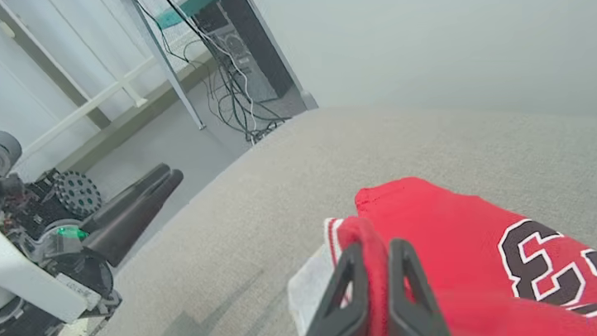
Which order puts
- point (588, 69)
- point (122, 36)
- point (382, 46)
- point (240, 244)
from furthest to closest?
point (122, 36)
point (382, 46)
point (588, 69)
point (240, 244)

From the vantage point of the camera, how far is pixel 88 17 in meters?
2.828

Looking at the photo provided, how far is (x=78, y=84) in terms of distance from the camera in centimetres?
289.7

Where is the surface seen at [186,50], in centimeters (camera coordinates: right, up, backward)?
(-66.3, 70.4, -274.3)

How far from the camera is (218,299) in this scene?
1.449ft

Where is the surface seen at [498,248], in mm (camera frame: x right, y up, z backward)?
(132, -53, -251)

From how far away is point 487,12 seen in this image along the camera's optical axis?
25.95 inches

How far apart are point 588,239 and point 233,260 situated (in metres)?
0.360

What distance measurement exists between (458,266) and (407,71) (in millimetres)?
678

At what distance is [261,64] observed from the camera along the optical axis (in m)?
1.924

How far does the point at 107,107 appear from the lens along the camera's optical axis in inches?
117.26

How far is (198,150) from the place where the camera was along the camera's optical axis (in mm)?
1958

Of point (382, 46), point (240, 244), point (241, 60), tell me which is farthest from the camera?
point (241, 60)

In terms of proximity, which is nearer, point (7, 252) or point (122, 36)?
point (7, 252)

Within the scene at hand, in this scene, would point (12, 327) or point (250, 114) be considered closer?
point (12, 327)

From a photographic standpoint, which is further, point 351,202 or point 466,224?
point 351,202

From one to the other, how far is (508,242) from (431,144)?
0.235 meters

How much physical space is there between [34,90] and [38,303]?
293.8 cm

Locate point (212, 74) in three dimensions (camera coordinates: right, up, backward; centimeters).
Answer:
(-50.5, 55.5, -270.4)

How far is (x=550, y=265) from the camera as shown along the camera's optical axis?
216 mm

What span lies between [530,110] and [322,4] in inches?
19.16

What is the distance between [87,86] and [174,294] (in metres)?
2.769

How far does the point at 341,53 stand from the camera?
98.0 cm
